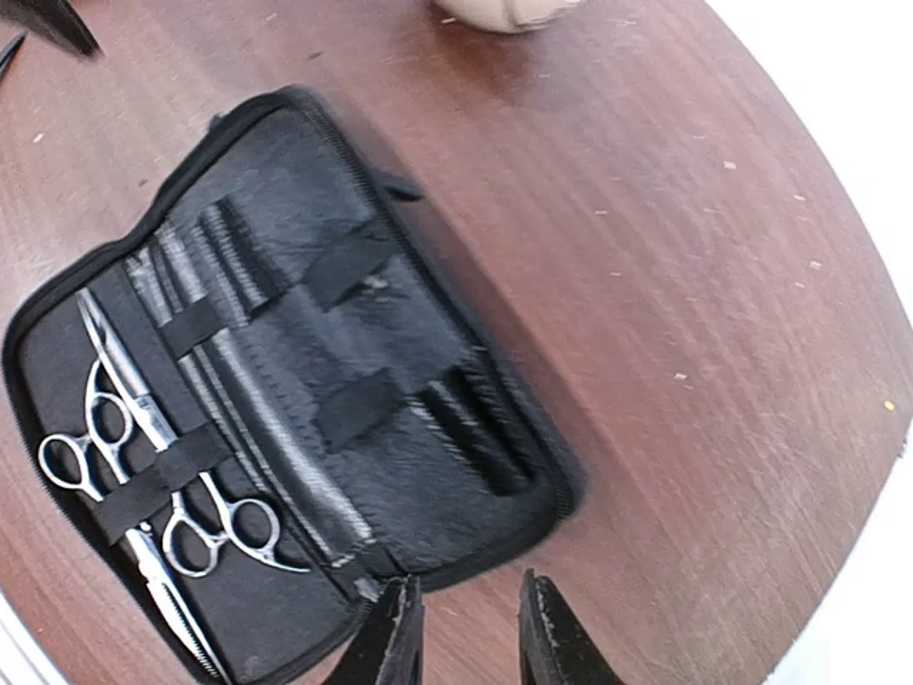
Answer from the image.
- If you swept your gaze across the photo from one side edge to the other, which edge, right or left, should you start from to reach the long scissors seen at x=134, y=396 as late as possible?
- Right
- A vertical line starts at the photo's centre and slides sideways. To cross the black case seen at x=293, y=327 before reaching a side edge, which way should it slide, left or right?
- Left
